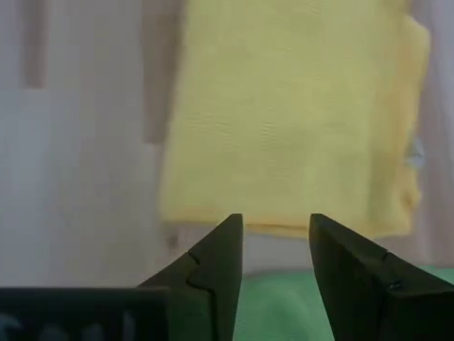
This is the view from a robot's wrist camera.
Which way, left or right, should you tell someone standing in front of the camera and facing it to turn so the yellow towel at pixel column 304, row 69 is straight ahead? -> left
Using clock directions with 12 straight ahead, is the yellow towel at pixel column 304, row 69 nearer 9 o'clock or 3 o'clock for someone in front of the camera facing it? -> 9 o'clock
